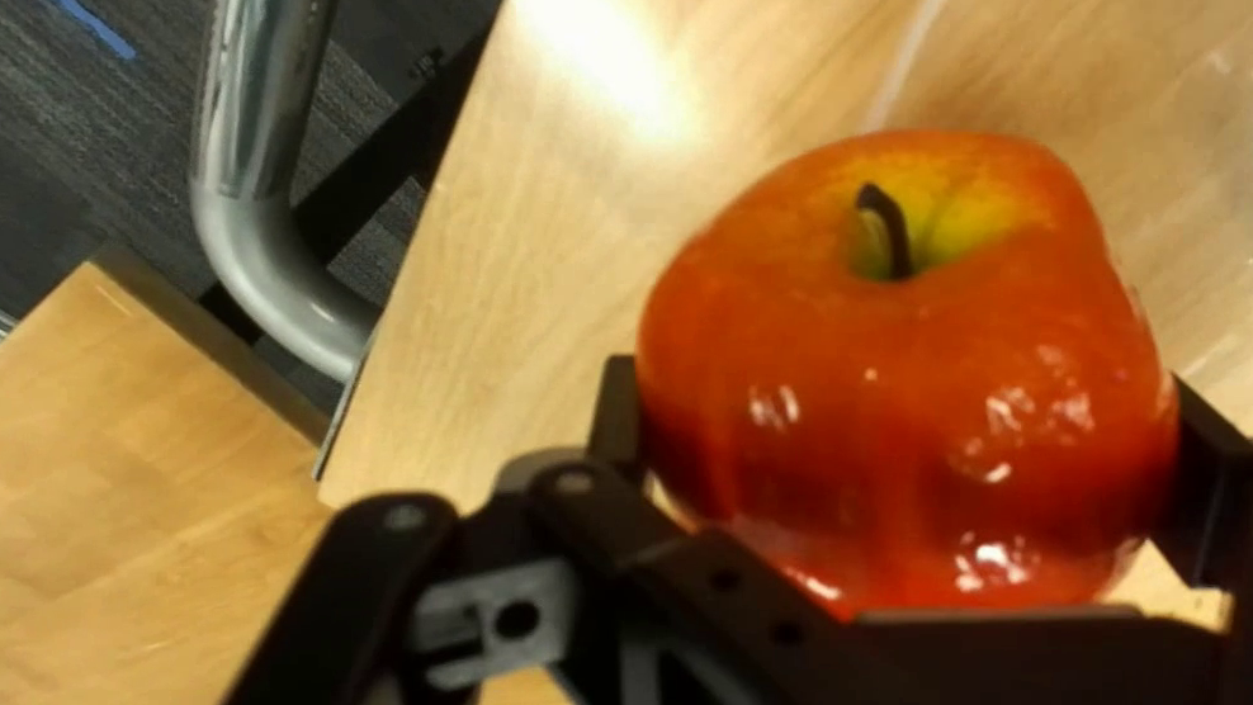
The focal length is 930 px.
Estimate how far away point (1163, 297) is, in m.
0.179
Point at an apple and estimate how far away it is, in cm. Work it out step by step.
Pixel: (908, 391)
Edges: (639, 387), (1158, 357)
Apparent size = √((1158 - 639)² + (387 - 357)²) = 520 px
Actual size ≈ 7.2 cm
Distance = focal length · actual size / apparent size = 930 · 7.2 / 520 = 12.9 cm
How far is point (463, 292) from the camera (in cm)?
21.3
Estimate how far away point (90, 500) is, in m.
0.575
